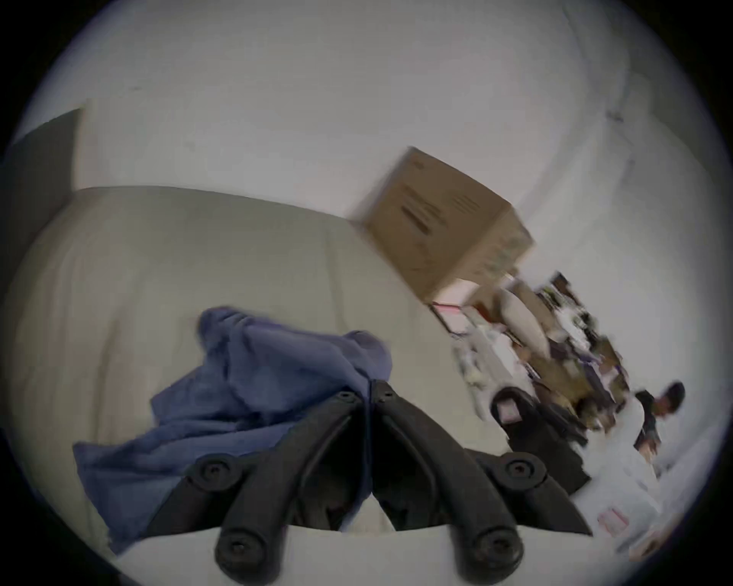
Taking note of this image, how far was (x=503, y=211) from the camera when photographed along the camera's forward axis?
0.586 metres

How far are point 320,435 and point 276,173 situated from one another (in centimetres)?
94.6

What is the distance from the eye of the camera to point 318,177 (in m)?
0.852

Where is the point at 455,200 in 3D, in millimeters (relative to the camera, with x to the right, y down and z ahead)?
(334, -354, 730)

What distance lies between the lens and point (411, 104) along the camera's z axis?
711mm

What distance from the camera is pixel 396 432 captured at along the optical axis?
7.0 cm

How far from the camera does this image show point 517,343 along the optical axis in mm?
1013

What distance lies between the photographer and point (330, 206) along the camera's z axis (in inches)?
38.88

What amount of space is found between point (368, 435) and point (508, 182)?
5.942ft

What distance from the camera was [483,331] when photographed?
0.799m

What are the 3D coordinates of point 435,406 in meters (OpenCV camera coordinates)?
(0.171, 0.281, 0.478)

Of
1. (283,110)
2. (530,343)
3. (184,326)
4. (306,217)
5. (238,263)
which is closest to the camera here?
(184,326)

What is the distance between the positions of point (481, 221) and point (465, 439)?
0.668 metres

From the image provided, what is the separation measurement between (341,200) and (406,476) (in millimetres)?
1074

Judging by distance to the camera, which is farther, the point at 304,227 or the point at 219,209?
the point at 304,227

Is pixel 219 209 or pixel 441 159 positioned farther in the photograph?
pixel 441 159

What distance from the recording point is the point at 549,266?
2.026 metres

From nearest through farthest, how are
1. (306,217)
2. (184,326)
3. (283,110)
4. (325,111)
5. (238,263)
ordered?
(184,326), (238,263), (283,110), (325,111), (306,217)

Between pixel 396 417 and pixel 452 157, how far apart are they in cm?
131.3

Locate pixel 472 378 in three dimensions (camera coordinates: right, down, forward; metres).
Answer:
(0.338, 0.271, 0.612)

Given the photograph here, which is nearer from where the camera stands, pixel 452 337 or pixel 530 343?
pixel 452 337

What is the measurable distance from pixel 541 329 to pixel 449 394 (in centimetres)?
96.3

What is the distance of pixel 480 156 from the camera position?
103.7 centimetres
